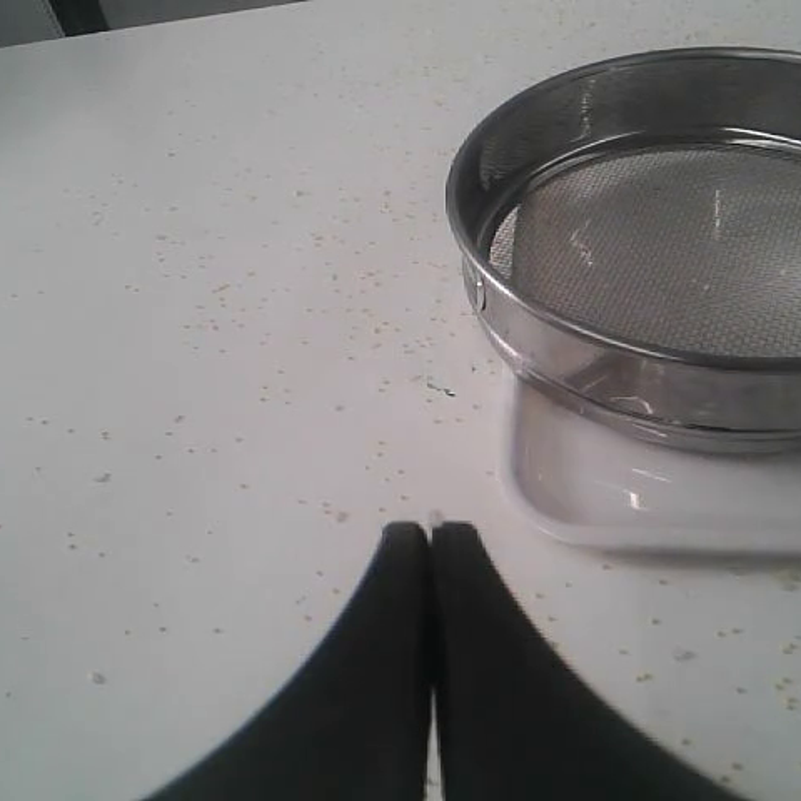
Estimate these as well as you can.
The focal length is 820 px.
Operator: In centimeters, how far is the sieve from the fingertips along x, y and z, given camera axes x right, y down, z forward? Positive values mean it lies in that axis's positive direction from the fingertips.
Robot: (11.9, -8.6, 22.5)
